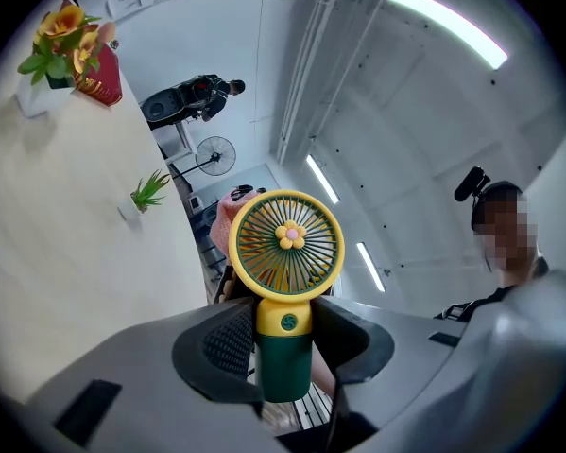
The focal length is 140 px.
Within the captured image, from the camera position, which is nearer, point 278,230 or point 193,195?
point 278,230

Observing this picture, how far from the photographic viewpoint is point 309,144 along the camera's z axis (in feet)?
11.81

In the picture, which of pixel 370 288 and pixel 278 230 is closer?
pixel 278 230

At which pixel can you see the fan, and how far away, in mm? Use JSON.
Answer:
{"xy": [284, 249], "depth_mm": 102}

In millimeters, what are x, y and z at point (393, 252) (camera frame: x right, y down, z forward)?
(2750, 627, 3037)

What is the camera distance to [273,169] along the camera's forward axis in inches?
171.65

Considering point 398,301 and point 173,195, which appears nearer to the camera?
point 173,195

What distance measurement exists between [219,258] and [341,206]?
357.7cm

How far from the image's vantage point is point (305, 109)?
279.0 centimetres

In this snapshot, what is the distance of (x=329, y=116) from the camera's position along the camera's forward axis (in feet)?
9.80

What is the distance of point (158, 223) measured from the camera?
349 mm

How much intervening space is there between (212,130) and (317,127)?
248.1 centimetres

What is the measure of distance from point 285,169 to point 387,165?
2.93 m

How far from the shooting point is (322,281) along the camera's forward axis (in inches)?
3.87

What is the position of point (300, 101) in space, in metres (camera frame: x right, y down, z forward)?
(0.352, -2.542, 2.379)

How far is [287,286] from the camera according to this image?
9.8cm

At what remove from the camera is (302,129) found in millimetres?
3426

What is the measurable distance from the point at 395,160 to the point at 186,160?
434.9 centimetres
